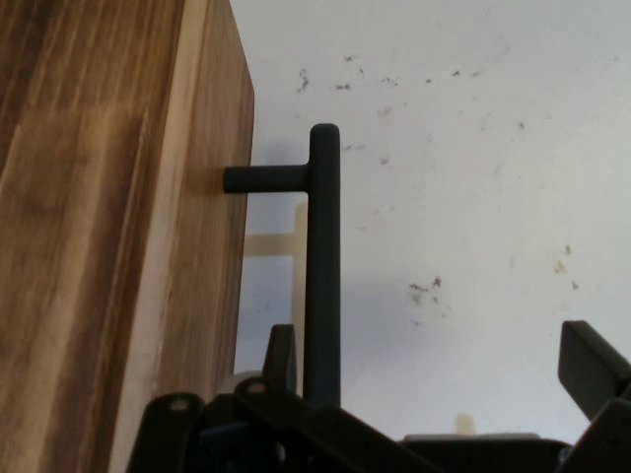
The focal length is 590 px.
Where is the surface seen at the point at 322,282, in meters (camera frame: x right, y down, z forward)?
(0.003, 0.021, 0.262)

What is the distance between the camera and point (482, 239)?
0.325m

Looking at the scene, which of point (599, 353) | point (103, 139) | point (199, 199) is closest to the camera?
point (599, 353)

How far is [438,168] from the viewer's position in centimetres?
34.9

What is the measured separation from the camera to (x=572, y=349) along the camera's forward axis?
0.532 ft

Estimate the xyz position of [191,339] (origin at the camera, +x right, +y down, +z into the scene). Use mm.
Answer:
(-48, 40, 229)

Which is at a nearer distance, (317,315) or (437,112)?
(317,315)

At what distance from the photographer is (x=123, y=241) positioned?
19.7 centimetres

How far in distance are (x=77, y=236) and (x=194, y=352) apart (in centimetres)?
6.7

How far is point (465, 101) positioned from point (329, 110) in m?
0.084

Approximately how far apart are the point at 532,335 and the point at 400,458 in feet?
0.733

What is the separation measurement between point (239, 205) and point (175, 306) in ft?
0.400

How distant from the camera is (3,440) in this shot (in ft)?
0.551

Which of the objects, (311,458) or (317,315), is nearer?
(311,458)

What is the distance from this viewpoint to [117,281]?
0.192 m

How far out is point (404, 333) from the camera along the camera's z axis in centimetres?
30.5

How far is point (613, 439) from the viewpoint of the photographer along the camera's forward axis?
0.335 ft

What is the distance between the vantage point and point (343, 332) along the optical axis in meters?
0.309

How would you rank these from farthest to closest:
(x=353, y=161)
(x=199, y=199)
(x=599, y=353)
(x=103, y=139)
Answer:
(x=353, y=161), (x=199, y=199), (x=103, y=139), (x=599, y=353)

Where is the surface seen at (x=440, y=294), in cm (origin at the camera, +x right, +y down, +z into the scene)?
(6.5, 3.1, 31.3)

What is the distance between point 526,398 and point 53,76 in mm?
248

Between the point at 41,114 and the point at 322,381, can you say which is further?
the point at 322,381

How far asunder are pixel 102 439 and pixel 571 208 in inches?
10.40
